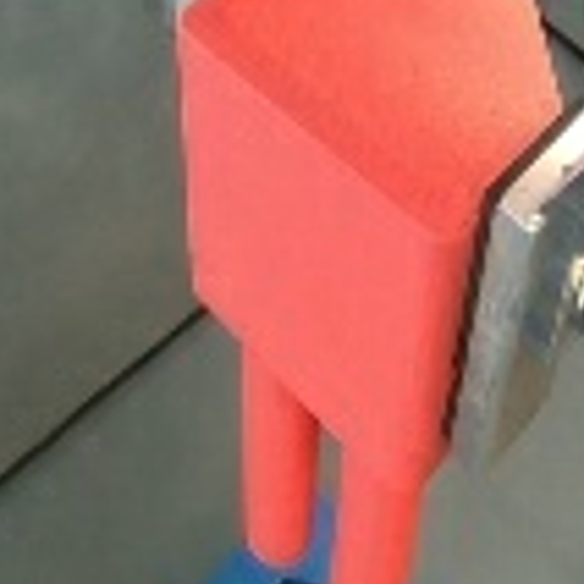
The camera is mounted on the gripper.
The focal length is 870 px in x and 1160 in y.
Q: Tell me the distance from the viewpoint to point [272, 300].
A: 14.3 cm
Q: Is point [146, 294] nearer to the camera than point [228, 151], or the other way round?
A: point [228, 151]
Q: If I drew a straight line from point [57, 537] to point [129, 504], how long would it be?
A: 3.8 cm
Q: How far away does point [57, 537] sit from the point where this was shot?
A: 43.4 cm
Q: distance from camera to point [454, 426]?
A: 13.5 cm
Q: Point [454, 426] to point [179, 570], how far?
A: 31.6 cm
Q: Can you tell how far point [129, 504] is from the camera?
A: 44.5 cm
